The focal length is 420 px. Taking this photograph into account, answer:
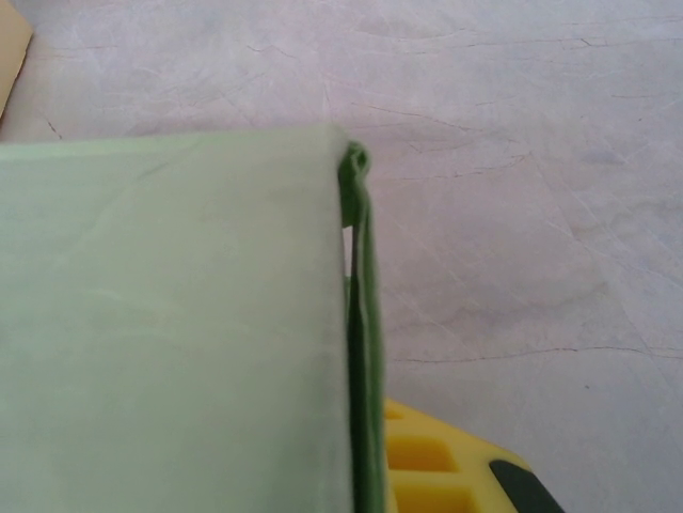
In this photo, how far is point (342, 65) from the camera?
0.208m

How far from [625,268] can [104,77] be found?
0.909 ft

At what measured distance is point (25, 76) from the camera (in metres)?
0.254

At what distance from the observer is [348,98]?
0.656 feet

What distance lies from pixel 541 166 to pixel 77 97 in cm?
24.8

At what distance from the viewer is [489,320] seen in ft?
0.496

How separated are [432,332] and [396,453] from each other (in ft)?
0.283

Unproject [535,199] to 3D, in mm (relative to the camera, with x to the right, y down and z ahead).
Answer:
(78, -23, 164)

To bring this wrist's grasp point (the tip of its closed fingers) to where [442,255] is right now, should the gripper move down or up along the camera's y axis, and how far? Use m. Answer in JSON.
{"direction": "up", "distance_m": 0.036}

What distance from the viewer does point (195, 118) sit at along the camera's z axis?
215mm

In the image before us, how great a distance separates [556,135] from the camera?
0.172 metres

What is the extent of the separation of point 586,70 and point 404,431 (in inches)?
7.21

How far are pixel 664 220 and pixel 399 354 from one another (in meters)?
0.108

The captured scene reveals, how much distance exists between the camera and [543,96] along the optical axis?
180 millimetres

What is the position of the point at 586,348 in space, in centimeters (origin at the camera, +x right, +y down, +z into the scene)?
(8.5, 3.1, 14.2)

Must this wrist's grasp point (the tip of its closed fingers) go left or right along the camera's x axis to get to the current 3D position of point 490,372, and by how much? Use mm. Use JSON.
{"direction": "right", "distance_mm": 52}

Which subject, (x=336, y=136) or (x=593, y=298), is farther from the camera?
(x=336, y=136)

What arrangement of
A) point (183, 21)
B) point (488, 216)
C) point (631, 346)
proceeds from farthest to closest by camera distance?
point (183, 21) → point (488, 216) → point (631, 346)

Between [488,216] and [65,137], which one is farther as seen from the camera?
[65,137]

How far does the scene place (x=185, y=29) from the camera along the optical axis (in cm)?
24.2

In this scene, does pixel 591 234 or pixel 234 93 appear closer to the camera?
pixel 591 234

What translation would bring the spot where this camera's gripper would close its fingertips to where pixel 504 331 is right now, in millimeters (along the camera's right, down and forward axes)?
(58, -9, 56)

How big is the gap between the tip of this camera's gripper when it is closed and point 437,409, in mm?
63

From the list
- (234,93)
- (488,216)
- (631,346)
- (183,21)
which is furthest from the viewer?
(183,21)

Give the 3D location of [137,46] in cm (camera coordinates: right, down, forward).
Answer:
(-11.7, -12.4, 24.4)

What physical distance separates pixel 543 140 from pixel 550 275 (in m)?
0.059

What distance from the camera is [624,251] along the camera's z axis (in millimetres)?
151
